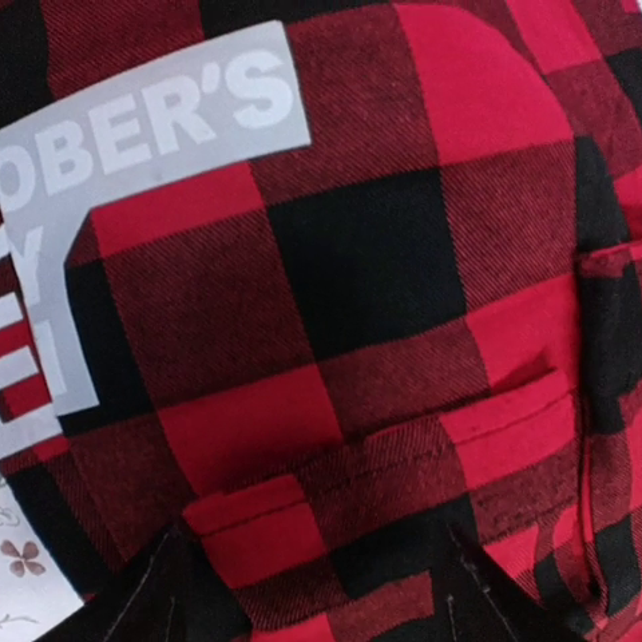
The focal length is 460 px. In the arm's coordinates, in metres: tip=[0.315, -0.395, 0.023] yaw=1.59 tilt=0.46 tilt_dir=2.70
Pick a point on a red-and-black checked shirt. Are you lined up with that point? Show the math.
Red-and-black checked shirt: pixel (446, 310)
Going straight down, the gripper lands at: (306, 533)
Gap right in the image ≈ 0.033 m
Gap up in the image ≈ 0.052 m
Image right, in the arm's axes = (cos(yaw), sin(yaw)) = (cos(1.59), sin(1.59)) = (-0.019, 1.000)
Image up, in the arm's axes = (-sin(yaw), cos(yaw)) = (-1.000, -0.019)
Move = gap right × image right + gap up × image up = 0.033 × (-0.019, 1.000) + 0.052 × (-1.000, -0.019) = (-0.053, 0.032) m
Target = tip + move = (0.315, -0.395) + (-0.053, 0.032) = (0.262, -0.363) m
Length of the move = √((-0.053)² + 0.032²) = 0.062 m
Lined up (within 0.02 m)? 0.062 ≥ 0.02, so no
